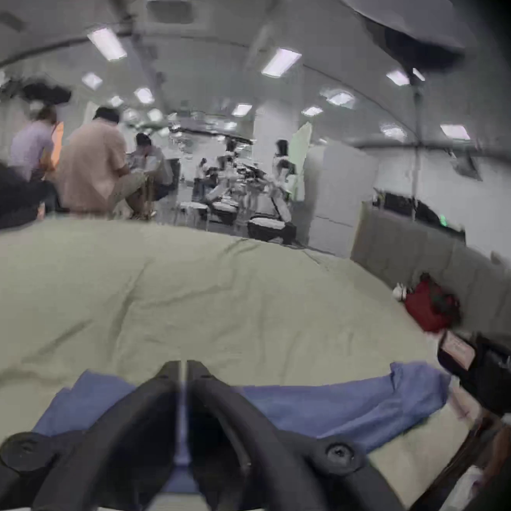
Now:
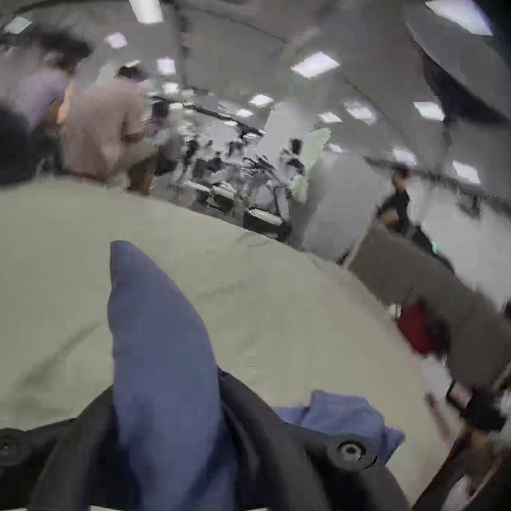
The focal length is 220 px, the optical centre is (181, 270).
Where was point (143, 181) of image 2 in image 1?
[143, 208]
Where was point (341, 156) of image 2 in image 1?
[329, 147]
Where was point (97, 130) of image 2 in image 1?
[88, 169]
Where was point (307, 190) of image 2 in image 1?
[304, 188]
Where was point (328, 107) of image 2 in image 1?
[308, 102]
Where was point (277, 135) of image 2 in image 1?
[265, 140]
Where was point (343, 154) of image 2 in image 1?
[330, 145]
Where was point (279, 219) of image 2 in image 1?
[281, 223]
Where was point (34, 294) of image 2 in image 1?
[41, 312]
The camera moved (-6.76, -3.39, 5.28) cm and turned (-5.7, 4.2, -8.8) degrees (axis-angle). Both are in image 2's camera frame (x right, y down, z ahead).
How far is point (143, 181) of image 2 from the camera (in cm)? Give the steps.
In image 1: (143, 208)
Lens distortion: too large to triangulate
Estimated depth: about 223.7 cm
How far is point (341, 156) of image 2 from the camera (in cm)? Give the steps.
In image 1: (329, 147)
Lens distortion: too large to triangulate
Estimated depth: about 224.1 cm
